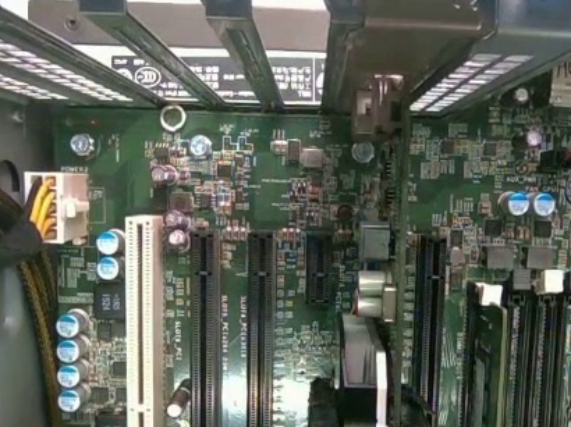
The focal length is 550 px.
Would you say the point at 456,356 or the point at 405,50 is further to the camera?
the point at 456,356

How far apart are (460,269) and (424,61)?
105 mm

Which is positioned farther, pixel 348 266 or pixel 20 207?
pixel 348 266

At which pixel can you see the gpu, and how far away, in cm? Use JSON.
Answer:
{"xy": [365, 383], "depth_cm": 13.1}

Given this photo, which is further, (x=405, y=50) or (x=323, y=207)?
(x=323, y=207)

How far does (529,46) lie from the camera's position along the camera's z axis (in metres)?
0.095

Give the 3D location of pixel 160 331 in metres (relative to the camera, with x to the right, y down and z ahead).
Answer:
(-0.045, 0.043, 0.201)

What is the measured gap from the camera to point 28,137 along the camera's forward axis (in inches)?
7.95

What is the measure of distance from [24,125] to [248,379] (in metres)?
0.119

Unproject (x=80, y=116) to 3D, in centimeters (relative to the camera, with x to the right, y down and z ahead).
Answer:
(-7.2, -3.4, 20.3)

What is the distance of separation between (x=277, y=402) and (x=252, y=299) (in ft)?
0.132

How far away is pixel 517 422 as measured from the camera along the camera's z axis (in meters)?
0.198

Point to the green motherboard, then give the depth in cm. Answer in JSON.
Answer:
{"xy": [256, 194], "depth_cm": 20.1}

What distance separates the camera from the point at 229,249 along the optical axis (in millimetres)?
203

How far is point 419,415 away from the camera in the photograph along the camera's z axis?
0.422ft

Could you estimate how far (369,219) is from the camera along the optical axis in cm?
19.9

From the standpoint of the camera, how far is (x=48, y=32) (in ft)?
0.363

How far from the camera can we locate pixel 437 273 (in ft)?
0.638

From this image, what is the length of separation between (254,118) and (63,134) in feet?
0.223
